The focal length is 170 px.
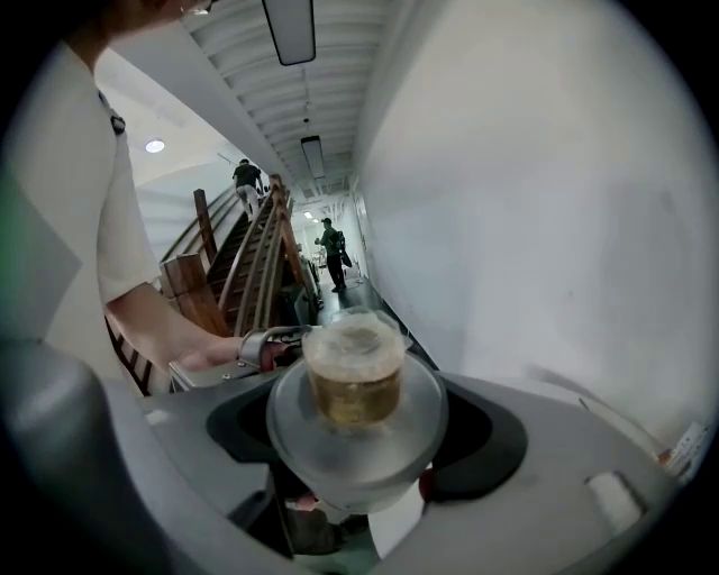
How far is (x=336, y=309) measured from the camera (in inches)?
117.03

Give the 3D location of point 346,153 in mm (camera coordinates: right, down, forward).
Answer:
(-230, -2241, 2474)

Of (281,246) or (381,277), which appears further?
(381,277)

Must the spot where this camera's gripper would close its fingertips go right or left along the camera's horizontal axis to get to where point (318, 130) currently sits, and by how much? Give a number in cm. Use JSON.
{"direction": "left", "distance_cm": 51.2}

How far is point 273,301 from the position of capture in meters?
1.65

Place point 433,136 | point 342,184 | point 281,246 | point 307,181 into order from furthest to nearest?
point 342,184 → point 307,181 → point 281,246 → point 433,136

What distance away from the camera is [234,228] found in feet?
9.37

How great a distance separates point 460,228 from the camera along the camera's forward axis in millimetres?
681

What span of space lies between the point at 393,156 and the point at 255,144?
1.42 metres

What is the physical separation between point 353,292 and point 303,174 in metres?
2.66

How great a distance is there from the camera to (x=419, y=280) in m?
1.26

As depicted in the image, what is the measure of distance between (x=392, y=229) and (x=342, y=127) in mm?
1554

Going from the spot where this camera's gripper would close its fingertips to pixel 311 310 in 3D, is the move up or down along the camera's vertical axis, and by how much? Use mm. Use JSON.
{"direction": "down", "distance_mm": 372}

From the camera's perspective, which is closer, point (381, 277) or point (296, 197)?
point (381, 277)

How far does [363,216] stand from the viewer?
285.2cm

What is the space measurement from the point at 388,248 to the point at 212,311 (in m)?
1.71

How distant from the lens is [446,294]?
0.93 metres

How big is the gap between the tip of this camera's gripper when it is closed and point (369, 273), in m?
3.63

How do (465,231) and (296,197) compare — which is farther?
(296,197)

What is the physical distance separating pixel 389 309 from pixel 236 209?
13.050 ft

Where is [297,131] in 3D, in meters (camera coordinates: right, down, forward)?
(-0.760, -1.844, 1.570)

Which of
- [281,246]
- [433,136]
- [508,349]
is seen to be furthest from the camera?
[281,246]

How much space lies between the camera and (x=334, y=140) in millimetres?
1996

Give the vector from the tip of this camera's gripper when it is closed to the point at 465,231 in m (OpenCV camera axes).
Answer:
(0.464, -0.281, 0.544)

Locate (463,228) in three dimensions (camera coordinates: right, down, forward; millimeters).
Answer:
(454, -246, 660)

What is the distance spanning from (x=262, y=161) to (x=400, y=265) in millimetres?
2103

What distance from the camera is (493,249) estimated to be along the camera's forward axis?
1.716 feet
